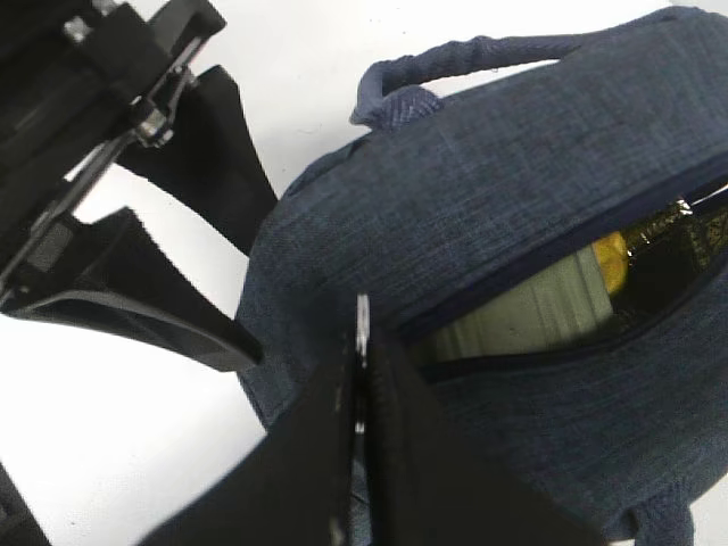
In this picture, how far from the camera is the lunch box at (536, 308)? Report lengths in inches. about 6.0 inches
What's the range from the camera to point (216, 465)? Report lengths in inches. about 11.8 inches
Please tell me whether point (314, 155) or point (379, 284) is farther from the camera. point (314, 155)
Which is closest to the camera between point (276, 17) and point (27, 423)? point (27, 423)
